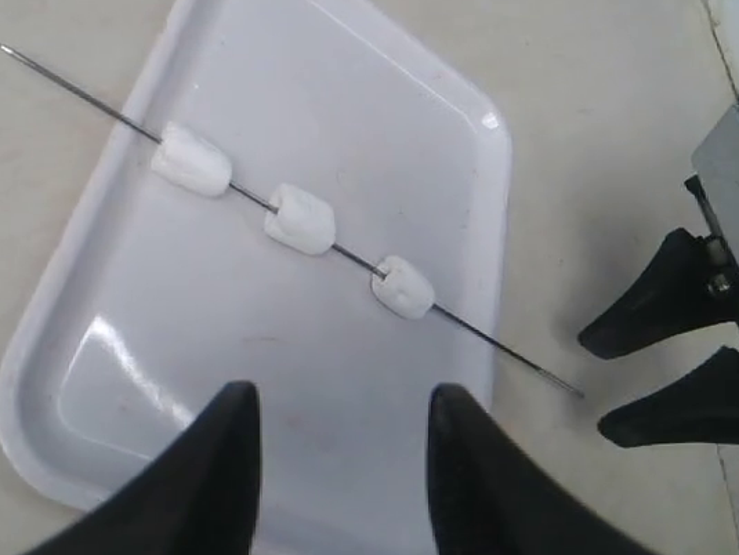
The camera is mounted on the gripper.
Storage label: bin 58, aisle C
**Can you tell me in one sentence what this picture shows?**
A thin dark skewer with three soft white pieces threaded on it lies across a white tray, with black gripper fingers at the bottom and right edges.

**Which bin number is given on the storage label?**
The label gives bin 58.

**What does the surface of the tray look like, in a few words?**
Smooth and glossy, with bright reflections

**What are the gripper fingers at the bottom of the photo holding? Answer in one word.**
Nothing

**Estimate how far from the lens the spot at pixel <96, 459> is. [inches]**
8.1 in

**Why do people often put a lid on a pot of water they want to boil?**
A lid keeps the heat in, so the water boils faster.

